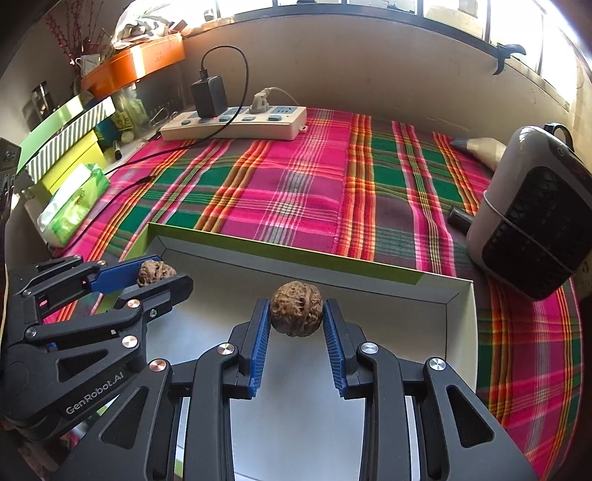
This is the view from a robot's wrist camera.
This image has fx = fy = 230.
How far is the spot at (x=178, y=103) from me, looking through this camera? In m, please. 0.425 meters
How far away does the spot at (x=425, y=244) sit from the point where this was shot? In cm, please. 17.2 centimeters
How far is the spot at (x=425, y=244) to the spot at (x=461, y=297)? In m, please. 0.069 meters
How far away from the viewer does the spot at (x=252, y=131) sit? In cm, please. 28.2 centimeters
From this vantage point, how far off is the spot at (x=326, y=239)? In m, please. 0.181 meters
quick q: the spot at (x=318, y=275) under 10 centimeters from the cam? No
